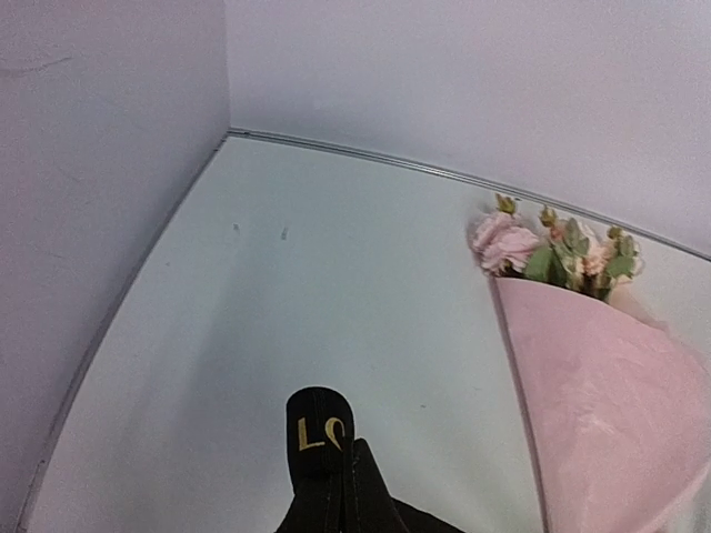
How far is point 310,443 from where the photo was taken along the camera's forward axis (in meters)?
0.083

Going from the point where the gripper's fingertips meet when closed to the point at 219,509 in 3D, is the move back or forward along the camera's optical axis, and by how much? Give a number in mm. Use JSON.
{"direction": "forward", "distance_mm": 168}

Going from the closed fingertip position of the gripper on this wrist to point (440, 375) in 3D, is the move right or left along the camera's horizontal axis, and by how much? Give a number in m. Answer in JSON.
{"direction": "right", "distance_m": 0.097}

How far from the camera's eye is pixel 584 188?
1.926ft

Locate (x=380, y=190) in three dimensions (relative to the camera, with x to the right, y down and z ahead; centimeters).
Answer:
(5.0, -10.0, 54.1)

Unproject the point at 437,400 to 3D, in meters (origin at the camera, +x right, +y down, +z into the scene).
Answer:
(0.090, 0.139, 0.351)

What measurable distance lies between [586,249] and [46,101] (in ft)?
1.969

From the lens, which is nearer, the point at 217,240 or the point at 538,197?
the point at 217,240

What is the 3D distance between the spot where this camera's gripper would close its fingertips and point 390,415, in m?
0.264

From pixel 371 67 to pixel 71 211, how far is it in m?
0.440

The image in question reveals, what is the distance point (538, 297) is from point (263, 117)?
0.510 m

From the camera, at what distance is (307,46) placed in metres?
0.500

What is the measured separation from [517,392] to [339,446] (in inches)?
13.79

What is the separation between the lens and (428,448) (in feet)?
1.047

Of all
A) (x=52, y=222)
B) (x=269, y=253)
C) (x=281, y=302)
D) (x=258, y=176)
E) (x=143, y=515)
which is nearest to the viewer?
(x=143, y=515)

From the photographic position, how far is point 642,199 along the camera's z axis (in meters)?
0.568

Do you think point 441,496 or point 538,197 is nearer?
point 441,496

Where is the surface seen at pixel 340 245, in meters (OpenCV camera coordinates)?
(-0.007, -0.017, 0.464)

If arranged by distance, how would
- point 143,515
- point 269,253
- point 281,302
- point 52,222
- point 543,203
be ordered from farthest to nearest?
1. point 543,203
2. point 269,253
3. point 281,302
4. point 52,222
5. point 143,515

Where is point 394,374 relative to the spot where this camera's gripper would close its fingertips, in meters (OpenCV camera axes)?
(0.048, 0.063, 0.270)

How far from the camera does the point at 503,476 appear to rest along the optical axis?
30.3 centimetres

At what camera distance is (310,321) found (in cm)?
39.3

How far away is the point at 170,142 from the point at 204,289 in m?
0.213

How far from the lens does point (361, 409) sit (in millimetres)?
338

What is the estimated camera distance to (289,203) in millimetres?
502

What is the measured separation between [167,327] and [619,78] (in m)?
0.697

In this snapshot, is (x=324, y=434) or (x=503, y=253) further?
(x=503, y=253)
